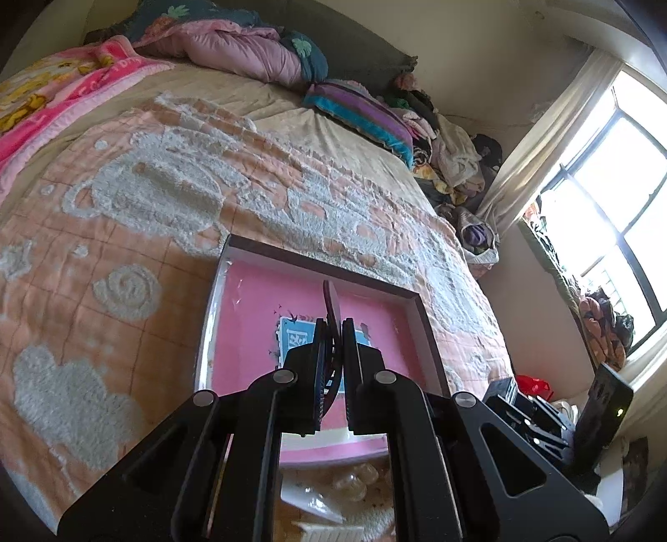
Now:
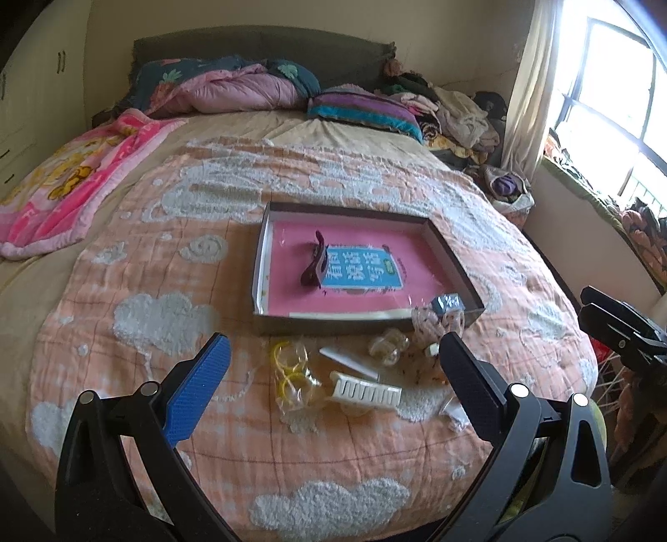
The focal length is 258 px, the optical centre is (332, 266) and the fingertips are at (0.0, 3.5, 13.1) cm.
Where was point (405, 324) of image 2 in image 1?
[379, 459]
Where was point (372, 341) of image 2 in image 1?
[338, 475]
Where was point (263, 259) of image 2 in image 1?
[209, 329]
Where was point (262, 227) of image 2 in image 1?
[215, 272]
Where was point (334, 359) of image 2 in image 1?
[296, 506]
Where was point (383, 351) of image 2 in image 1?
[351, 489]
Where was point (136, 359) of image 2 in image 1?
[49, 457]
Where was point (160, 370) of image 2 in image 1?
[82, 482]
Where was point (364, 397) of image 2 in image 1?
out of view
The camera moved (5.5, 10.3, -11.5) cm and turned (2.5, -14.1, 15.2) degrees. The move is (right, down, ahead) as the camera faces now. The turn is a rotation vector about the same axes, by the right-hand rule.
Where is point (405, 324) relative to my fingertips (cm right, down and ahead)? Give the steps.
Match in image 1: (379, 459)
Lens distortion: too large to triangulate
Depth by eye ≈ 28.7 cm
Right of the camera ≈ 8.5 cm
Down from the camera ≈ 6.8 cm
From the fingertips = (right, down, depth) − fingertips = (8.5, 6.8, 28.7) − (0.0, 3.5, 13.1) = (8.5, 3.3, 15.6) cm
If I closed now, would that point be between the fingertips? no
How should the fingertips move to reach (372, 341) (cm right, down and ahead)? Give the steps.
Match in image 1: (338, 475)
Lens distortion: too large to triangulate
Depth by eye ≈ 26.9 cm
Right of the camera ≈ 4.3 cm
Down from the camera ≈ 8.2 cm
From the fingertips = (right, down, depth) − fingertips = (4.3, 8.2, 26.9) − (0.0, 3.5, 13.1) = (4.3, 4.7, 13.8) cm
If I closed now, would that point be between the fingertips? no
